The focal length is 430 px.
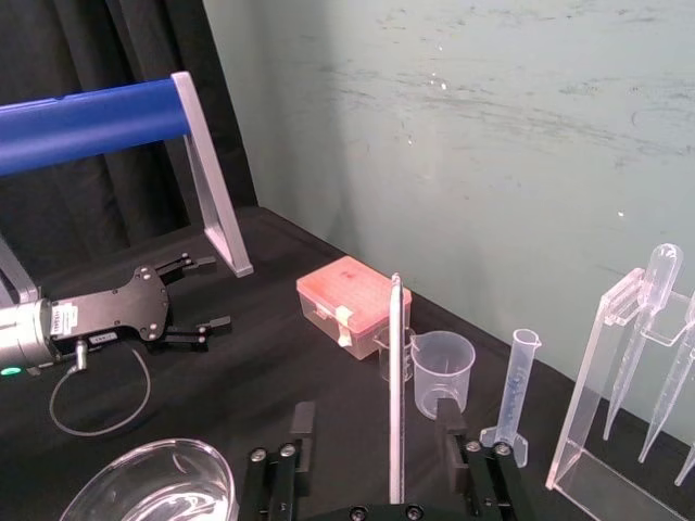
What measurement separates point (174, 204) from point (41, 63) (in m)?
0.40

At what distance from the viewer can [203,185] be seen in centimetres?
65.1

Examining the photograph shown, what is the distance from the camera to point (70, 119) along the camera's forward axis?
488mm

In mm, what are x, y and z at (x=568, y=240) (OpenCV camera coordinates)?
(333, -42, 655)

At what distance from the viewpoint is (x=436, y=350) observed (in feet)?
1.34

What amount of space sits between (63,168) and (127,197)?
15.6cm

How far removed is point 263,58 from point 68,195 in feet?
1.99

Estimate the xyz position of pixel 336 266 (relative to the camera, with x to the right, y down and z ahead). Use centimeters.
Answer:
(-2.0, -0.1, 53.7)

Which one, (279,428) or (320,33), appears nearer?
(279,428)

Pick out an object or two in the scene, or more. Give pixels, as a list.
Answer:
- thermometer [393, 380]

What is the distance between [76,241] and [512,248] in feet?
3.49

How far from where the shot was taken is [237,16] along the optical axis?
1.16 metres

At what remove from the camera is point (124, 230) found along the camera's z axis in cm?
111.7

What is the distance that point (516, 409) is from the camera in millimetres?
332

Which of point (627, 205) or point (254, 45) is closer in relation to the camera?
point (627, 205)

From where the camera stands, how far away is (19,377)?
0.50 meters

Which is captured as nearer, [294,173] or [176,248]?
[176,248]

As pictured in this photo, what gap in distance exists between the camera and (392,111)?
842 millimetres
